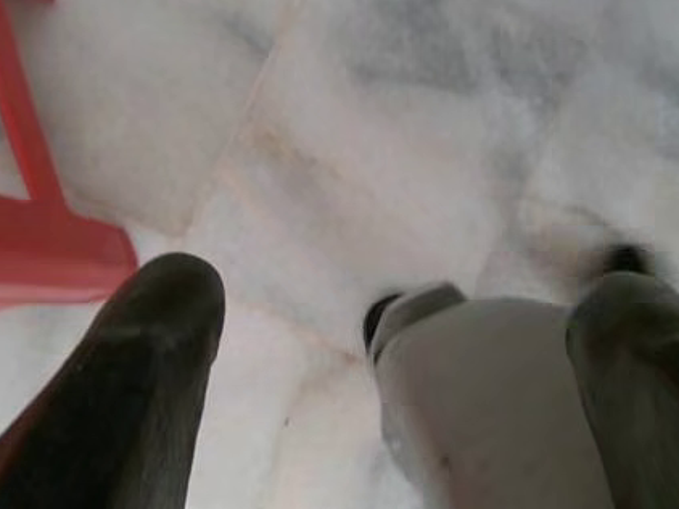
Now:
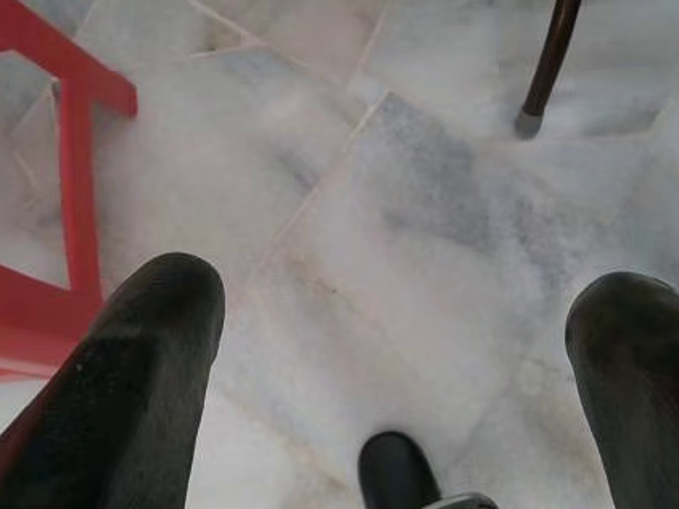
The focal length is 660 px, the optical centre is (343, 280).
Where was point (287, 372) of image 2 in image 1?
[279, 254]
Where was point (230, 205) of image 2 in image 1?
[183, 85]
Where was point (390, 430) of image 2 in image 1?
[393, 294]
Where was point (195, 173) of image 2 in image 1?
[136, 55]
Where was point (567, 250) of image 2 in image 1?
[550, 76]
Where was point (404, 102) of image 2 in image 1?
out of view
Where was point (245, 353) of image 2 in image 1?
[231, 242]
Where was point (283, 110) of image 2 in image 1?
out of view
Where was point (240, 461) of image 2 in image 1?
[248, 352]
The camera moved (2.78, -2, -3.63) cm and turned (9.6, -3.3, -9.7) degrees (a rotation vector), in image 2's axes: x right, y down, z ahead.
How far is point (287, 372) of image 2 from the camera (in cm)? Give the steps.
Match in image 1: (279, 254)
Lens distortion: small
With the camera's turn undone = (279, 254) rotated by (-9.6, 3.3, 9.7) degrees = (313, 357)
Shift in x = 313 - 287 = 26 px
Pixels from centre = 313 - 343 = -30 px
Depth = (focal length × move right - pixels from centre × move ahead) / shift = (660 × 2.78 - (-30) × (-3.63)) / 26 = (1834.8 - 108.9) / 26 = 1725.9 / 26 = 66.4 cm
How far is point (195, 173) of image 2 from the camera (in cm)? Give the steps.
Match in image 1: (136, 55)
Lens distortion: small
With the camera's turn undone = (136, 55) rotated by (-9.6, 3.3, 9.7) degrees = (214, 148)
Shift in y = 148 - 173 = -25 px
Pixels from centre = 148 - 280 = -132 px
Depth = (focal length × move down - pixels from centre × move ahead) / shift = (660 × (-2) - (-132) × (-3.63)) / (-25) = (-1320 - 479.16) / (-25) = -1799.16 / (-25) = 72.0 cm
